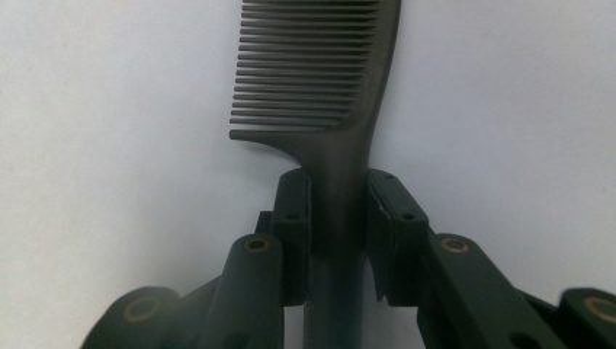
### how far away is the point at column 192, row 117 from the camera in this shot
approximately 0.112 m

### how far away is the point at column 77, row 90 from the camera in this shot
approximately 0.116 m

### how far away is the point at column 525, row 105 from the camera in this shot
approximately 0.102 m

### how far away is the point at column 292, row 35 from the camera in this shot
approximately 0.086 m

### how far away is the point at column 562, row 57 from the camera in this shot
approximately 0.100 m

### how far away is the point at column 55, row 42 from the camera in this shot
approximately 0.115 m

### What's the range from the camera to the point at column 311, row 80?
approximately 0.085 m

